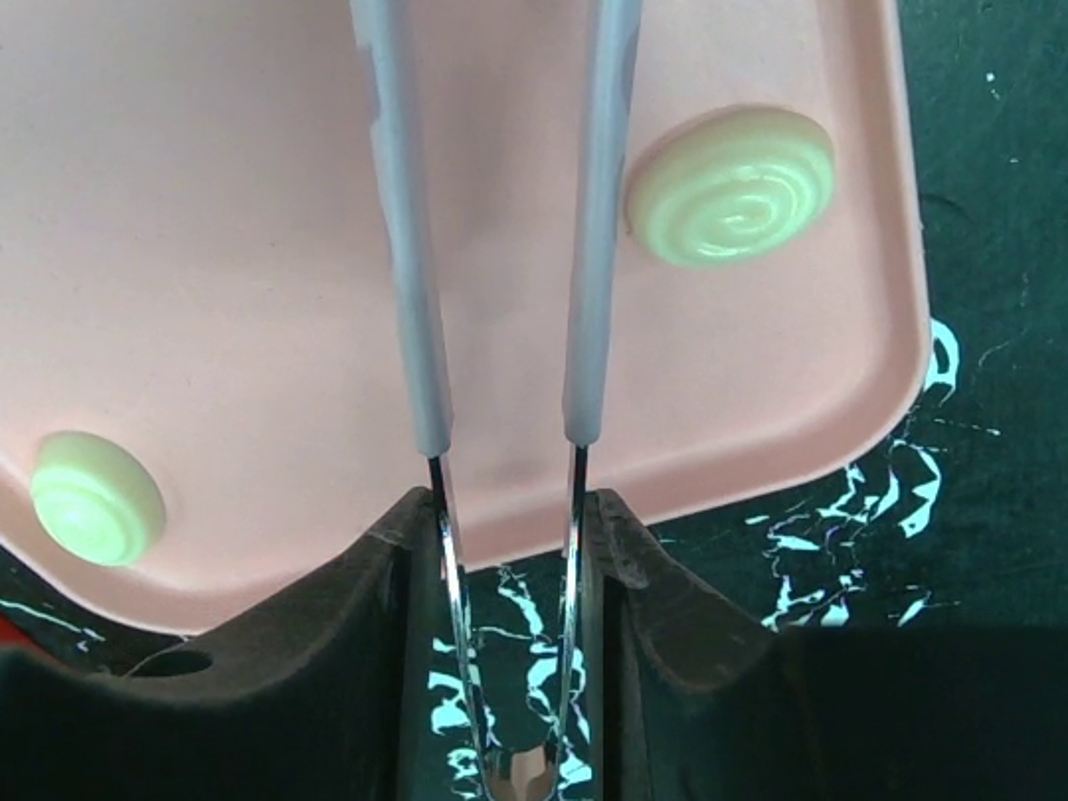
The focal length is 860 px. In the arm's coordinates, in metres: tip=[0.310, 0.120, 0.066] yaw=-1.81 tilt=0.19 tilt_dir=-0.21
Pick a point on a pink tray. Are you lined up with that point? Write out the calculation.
Pink tray: pixel (48, 230)
Spot straight below the gripper: (515, 341)
Error right in the image ≈ -0.091 m
Error up in the image ≈ 0.028 m
Image right, in the arm's axes = (cos(yaw), sin(yaw)) = (cos(-1.81), sin(-1.81)) = (-0.237, -0.972)
Image up, in the arm's axes = (-sin(yaw), cos(yaw)) = (0.972, -0.237)
Move = error right * image right + error up * image up = -0.091 * (-0.237, -0.972) + 0.028 * (0.972, -0.237) = (0.049, 0.082) m
Goal = tip + move = (0.310, 0.120) + (0.049, 0.082) = (0.359, 0.202) m
Length of the move = sqrt(0.049^2 + 0.082^2) = 0.096 m
Lined up (within 0.02 m)? 0.096 >= 0.02, so no
